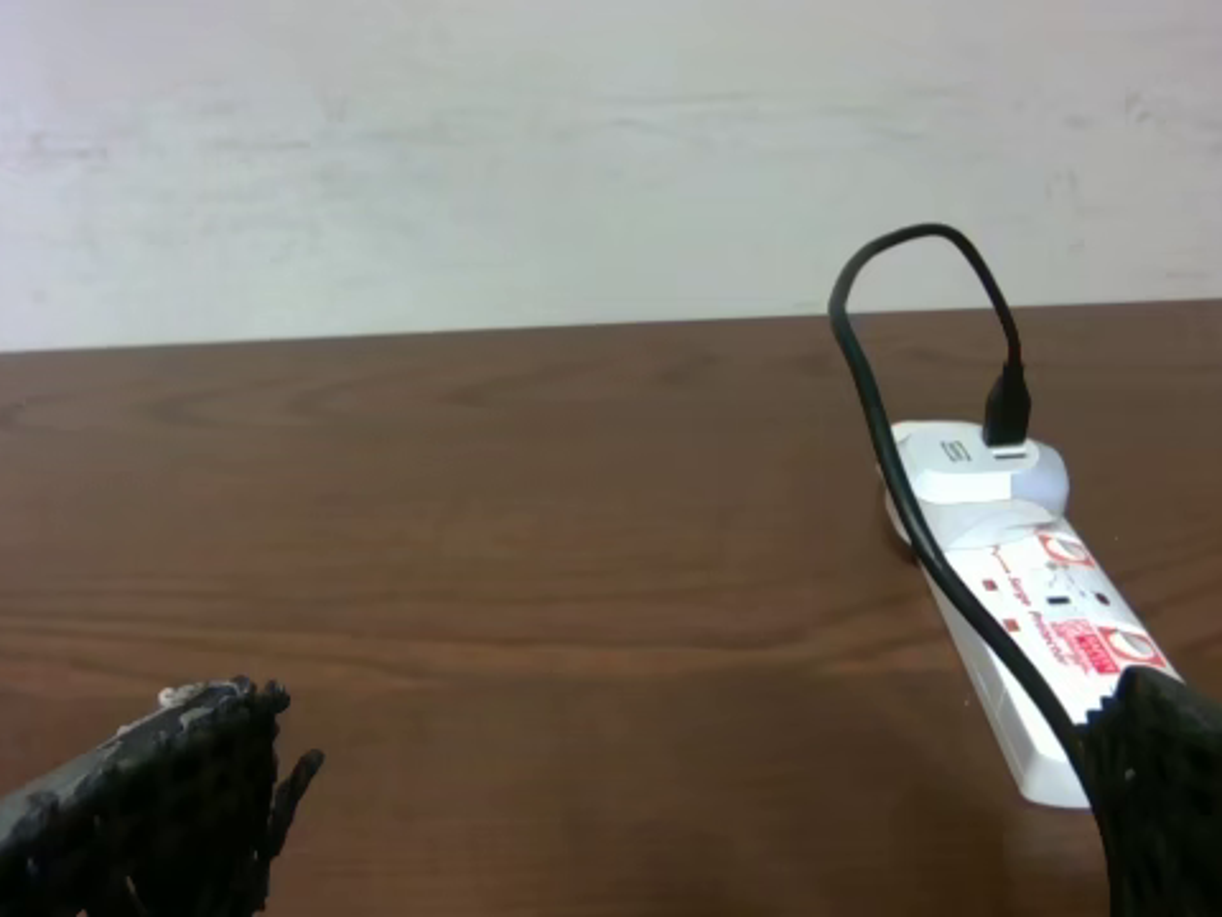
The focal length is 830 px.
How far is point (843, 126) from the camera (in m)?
0.544
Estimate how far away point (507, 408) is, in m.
0.516
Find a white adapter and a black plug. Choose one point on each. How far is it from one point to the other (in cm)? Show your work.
White adapter: at (991, 492), depth ≈ 32.6 cm
Black plug: at (1009, 398), depth ≈ 33.9 cm
Gap in the image plane ≈ 4.0 cm
Depth gap = 33.9 - 32.6 = 1.3 cm
Total distance = √(gap in the image plane² + depth gap²) = √(4.0² + 1.3²) = 4.2 cm
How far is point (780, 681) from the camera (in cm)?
31.8
